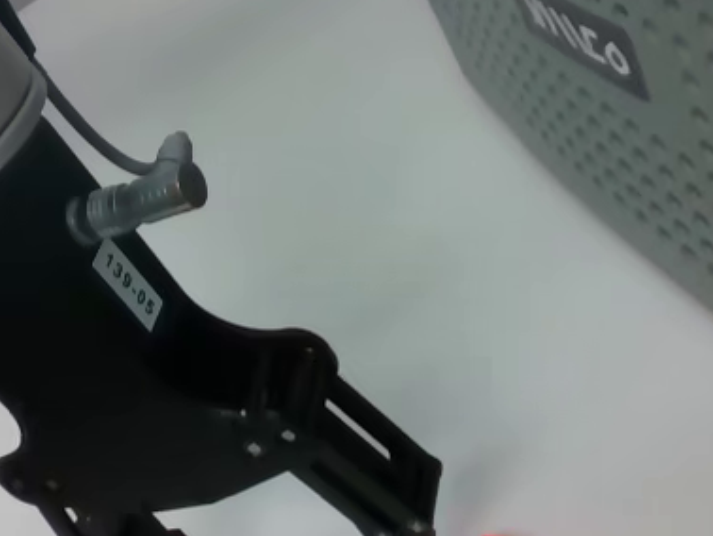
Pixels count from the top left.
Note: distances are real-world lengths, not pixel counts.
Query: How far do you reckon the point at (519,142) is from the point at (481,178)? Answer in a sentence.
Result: In the real scene, the point at (519,142) and the point at (481,178) are separated by 2.0 cm, point to point.
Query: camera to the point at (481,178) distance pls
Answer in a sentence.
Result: The estimated depth of the point at (481,178) from the camera is 41.8 cm.
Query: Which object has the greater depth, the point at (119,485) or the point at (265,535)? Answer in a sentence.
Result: Of the pair the point at (119,485) and the point at (265,535), the one farther out is the point at (265,535).
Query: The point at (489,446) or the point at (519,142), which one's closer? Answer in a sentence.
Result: Of the point at (519,142) and the point at (489,446), the lower depth value goes to the point at (489,446).
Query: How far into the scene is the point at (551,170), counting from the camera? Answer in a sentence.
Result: From the viewpoint of this photo, the point at (551,170) is 38.6 cm away.
